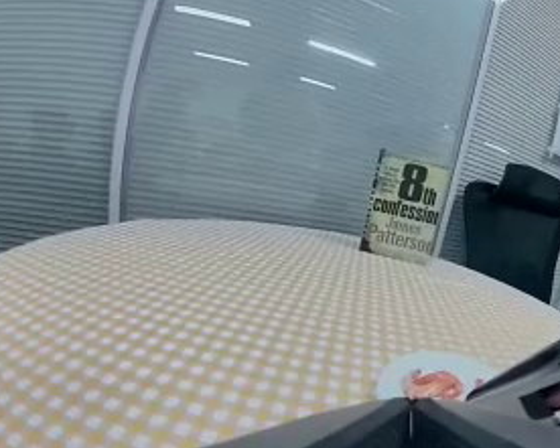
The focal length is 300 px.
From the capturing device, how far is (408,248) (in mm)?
673

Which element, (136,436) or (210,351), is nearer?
(136,436)

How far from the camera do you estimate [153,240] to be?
0.600 m

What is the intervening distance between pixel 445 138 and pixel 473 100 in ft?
0.634

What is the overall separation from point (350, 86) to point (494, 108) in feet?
1.981

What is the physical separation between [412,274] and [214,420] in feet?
1.625

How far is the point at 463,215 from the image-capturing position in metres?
1.044

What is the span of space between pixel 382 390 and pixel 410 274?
1.298 feet

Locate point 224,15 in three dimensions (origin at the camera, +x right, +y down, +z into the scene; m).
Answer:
(-0.193, -0.586, 0.841)

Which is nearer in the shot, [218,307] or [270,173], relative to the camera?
[218,307]

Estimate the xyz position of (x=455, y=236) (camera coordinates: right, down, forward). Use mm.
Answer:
(677, 40, 1066)

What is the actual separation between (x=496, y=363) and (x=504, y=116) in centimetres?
113.4

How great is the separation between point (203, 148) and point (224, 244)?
399 mm

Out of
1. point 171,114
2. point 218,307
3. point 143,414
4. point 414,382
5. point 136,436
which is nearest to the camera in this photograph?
point 136,436

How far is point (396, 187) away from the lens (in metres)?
0.673

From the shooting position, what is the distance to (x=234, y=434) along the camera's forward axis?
19.5 cm

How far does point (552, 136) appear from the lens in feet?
3.346

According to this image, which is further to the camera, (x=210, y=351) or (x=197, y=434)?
(x=210, y=351)

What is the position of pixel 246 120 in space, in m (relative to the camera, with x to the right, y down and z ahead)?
(-0.105, -0.296, 0.914)

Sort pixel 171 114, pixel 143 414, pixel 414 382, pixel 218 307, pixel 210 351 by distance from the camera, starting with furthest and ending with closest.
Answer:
pixel 171 114, pixel 218 307, pixel 210 351, pixel 414 382, pixel 143 414

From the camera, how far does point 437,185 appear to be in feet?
2.077

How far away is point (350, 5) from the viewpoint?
0.859 m

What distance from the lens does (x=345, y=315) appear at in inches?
15.17
